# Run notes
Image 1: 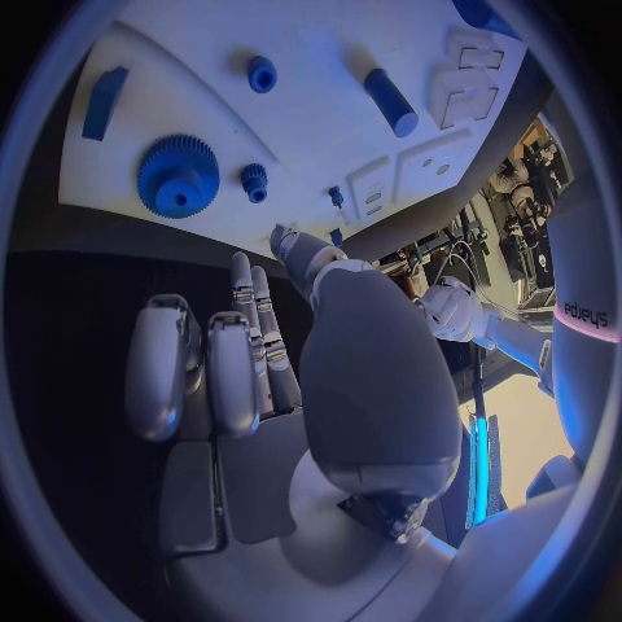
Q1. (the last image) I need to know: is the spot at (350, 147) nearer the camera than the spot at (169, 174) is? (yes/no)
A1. No.

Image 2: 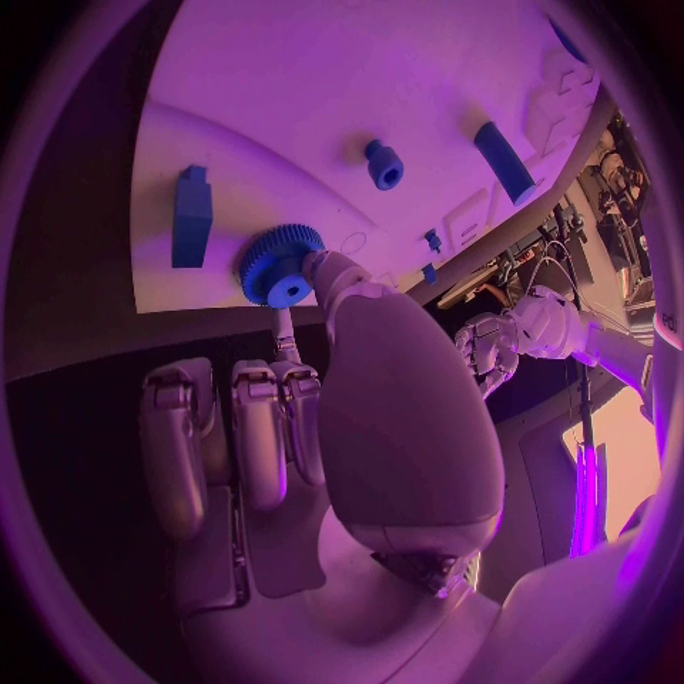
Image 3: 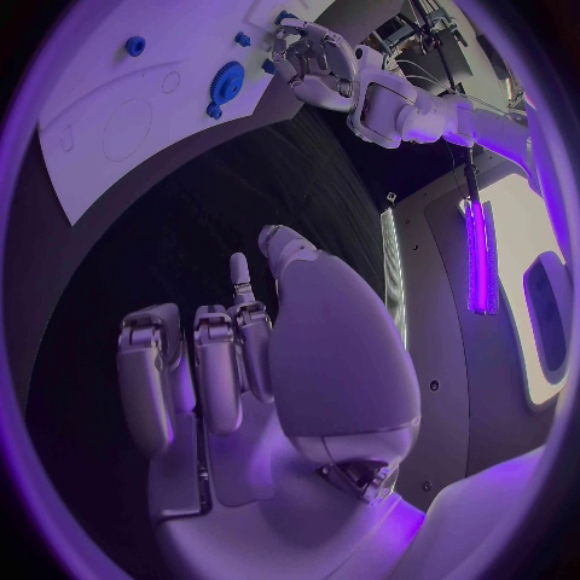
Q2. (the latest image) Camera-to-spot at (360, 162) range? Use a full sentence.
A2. Measured from the camera, the spot at (360, 162) is 2.351m away.

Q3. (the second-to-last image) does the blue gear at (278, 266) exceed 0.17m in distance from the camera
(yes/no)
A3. No.

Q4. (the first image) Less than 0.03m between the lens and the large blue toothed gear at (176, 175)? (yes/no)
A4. No.

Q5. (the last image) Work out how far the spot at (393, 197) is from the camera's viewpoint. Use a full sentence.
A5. The camera's distance to the spot at (393, 197) comes out to 2.471m.

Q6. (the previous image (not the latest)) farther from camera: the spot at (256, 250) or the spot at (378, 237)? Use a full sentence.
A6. Comparing how far the spot at (256, 250) and the spot at (378, 237) are from the camera, the farther is the spot at (378, 237).

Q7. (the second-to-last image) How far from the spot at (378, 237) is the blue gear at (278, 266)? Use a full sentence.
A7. The actual distance between the blue gear at (278, 266) and the spot at (378, 237) is close to 0.092m.

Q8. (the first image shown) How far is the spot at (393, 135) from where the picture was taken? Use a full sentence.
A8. Relative to the camera, the spot at (393, 135) sits at a depth of 0.128m.

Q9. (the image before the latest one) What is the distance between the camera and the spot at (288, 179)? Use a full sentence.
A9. Measured from the camera, the spot at (288, 179) is 0.079m away.

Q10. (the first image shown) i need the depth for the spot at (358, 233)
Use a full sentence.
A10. Seen from the camera, the spot at (358, 233) lies at a depth of 0.359m.

